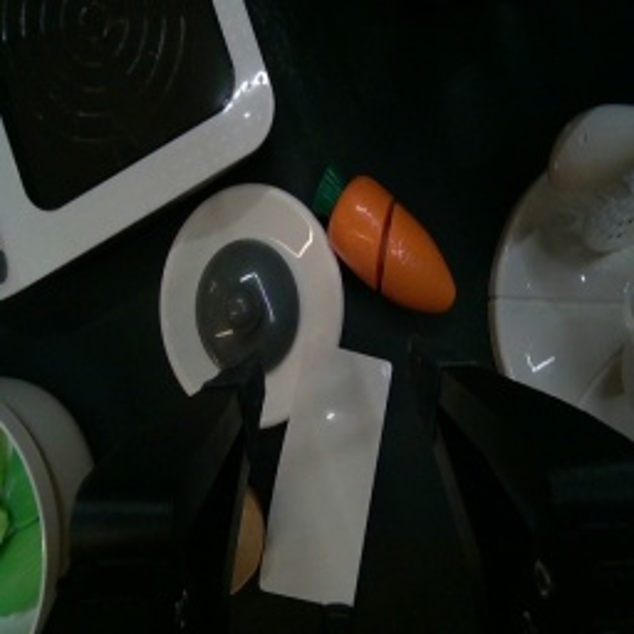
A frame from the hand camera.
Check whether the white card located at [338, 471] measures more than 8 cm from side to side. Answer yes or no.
no
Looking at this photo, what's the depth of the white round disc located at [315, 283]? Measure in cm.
approximately 21.4 cm
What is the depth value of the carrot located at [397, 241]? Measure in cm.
approximately 19.9 cm
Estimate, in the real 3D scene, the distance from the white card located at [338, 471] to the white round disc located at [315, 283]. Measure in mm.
approximately 79 mm
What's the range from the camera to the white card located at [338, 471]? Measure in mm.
approximately 217 mm
